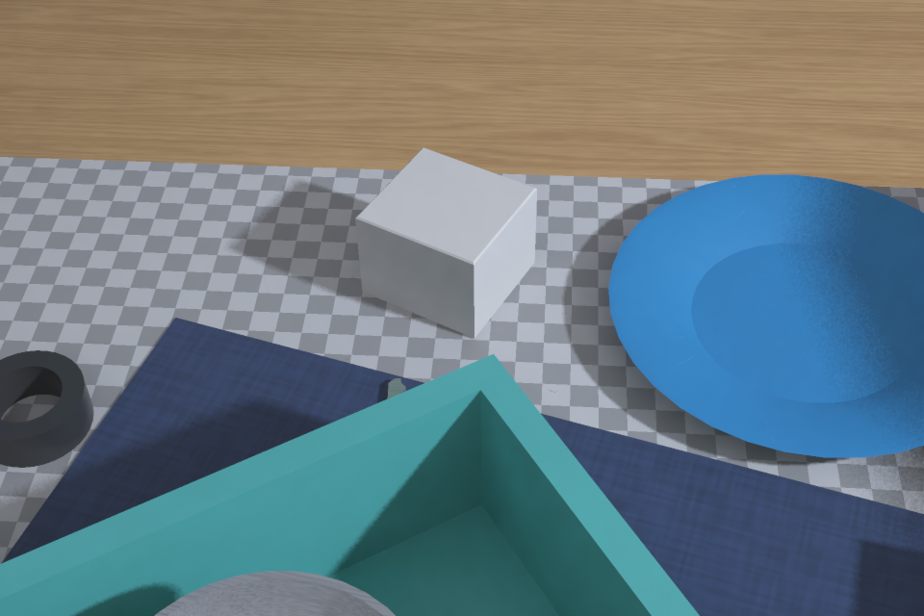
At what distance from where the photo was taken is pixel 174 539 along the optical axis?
17.91 inches

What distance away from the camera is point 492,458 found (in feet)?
1.662

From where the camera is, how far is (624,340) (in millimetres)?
589

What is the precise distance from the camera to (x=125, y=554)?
1.466 ft

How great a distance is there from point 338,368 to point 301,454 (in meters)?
0.132

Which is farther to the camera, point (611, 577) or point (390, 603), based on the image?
point (390, 603)

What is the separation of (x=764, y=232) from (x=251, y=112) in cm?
120.7

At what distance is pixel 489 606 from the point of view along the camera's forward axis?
19.95 inches

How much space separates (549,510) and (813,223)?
0.844ft

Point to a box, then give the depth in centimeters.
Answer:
(448,241), 58.7 centimeters

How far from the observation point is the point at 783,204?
65.7 centimetres

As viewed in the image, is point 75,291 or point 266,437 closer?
point 266,437

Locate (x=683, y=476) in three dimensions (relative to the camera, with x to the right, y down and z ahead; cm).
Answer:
(9.3, 7.1, 55.3)

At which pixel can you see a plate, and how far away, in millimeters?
[782,312], 615 millimeters

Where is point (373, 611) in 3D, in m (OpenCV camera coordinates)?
(-0.029, 0.098, 0.425)

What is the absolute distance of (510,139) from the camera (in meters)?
1.706

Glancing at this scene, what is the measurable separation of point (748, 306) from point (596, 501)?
20.0 cm

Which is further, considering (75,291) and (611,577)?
(75,291)

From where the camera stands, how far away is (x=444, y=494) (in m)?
0.522
